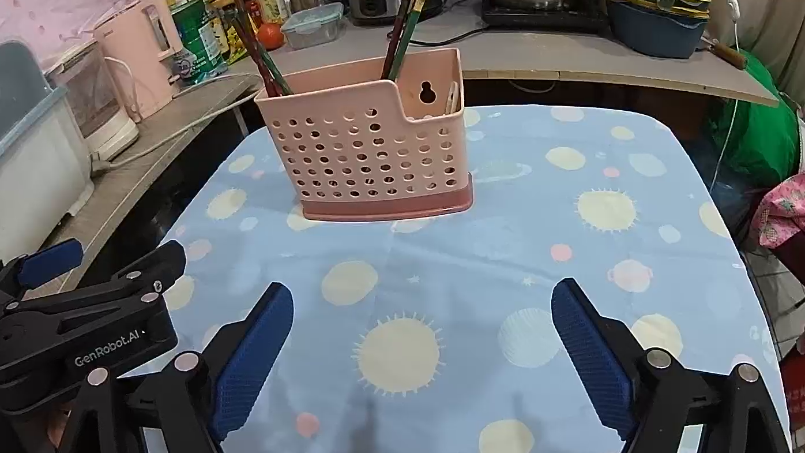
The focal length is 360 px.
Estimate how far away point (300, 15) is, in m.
0.804
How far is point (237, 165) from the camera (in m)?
0.492
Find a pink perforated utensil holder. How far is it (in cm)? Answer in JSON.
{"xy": [358, 148], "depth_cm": 31.0}
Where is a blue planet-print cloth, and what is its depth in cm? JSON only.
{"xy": [422, 414], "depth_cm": 20.9}
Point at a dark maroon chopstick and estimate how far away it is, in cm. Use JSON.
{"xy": [403, 15], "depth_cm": 28.8}
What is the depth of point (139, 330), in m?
0.086
